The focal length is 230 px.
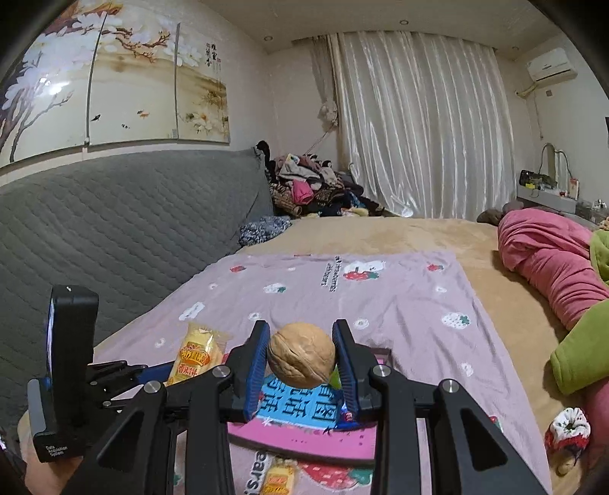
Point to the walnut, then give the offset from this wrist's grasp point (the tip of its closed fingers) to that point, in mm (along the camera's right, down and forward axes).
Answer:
(301, 354), offset (-2, 2, -32)

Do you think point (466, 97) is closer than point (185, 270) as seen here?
No

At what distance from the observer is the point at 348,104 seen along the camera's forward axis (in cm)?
204.3

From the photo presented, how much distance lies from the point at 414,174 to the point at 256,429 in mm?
2509

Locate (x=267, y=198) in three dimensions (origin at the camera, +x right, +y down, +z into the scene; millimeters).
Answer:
(-263, -511, 1709)

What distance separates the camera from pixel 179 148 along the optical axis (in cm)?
112.3

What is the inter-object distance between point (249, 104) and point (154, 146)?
4.289ft

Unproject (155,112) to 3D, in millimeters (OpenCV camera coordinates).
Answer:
(-798, -834, 878)

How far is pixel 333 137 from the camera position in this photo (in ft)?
7.628

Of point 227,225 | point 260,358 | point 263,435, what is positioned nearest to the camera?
point 260,358

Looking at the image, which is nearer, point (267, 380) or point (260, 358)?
point (260, 358)

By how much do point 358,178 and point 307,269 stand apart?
1.830 meters

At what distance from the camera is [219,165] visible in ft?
4.070

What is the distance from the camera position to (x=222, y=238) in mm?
1167

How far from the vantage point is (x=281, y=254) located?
99.5cm

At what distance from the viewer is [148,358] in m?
0.448

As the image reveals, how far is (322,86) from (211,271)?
2.502m

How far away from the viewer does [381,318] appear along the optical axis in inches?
20.35
